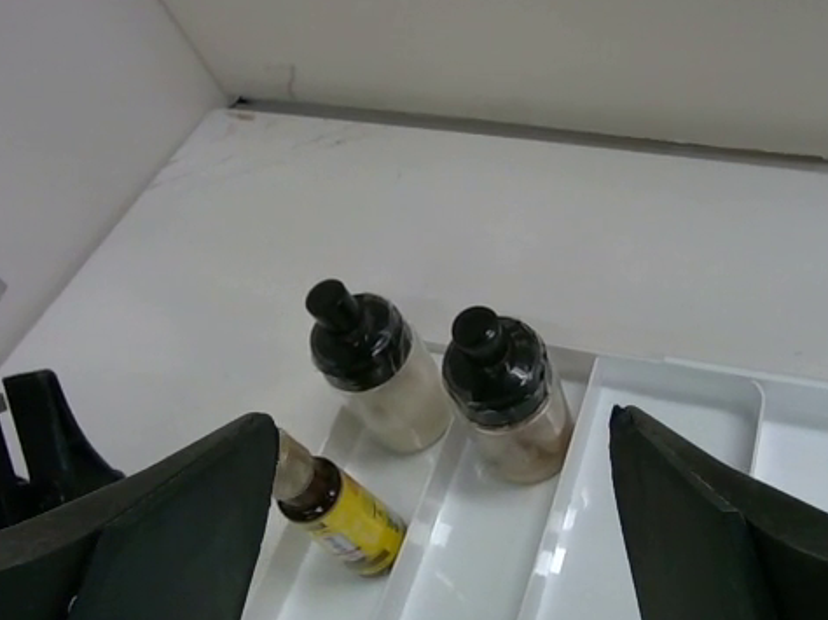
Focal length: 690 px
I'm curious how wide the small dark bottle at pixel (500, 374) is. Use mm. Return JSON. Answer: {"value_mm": 54}
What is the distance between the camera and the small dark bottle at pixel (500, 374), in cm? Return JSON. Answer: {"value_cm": 35.5}
